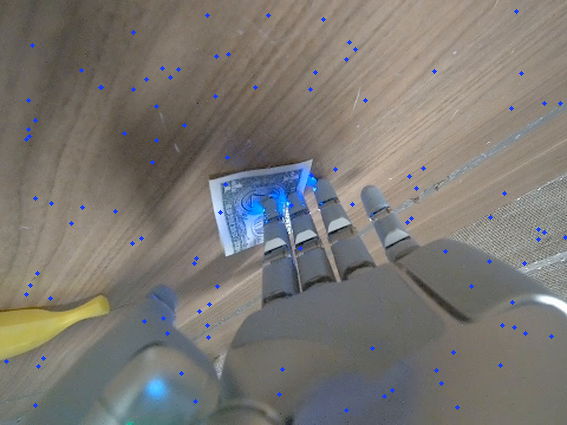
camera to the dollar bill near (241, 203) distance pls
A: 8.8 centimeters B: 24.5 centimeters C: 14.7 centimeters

C

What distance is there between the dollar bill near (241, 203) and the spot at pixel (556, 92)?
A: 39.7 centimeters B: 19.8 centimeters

B

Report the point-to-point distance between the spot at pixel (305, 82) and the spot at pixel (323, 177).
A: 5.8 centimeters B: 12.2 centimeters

A

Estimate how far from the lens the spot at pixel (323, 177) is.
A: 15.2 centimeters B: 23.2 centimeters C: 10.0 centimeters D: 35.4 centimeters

A

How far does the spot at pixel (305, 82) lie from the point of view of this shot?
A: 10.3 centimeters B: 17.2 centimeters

A

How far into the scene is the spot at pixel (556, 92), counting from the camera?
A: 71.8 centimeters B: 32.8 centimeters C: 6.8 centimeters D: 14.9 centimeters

D

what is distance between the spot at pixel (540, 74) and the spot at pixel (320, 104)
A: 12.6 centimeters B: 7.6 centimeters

A

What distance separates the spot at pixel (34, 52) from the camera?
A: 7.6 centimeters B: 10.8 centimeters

A

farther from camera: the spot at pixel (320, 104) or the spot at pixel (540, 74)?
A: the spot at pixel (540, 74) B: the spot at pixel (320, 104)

A

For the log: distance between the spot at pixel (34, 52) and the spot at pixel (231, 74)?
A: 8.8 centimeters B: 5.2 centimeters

B

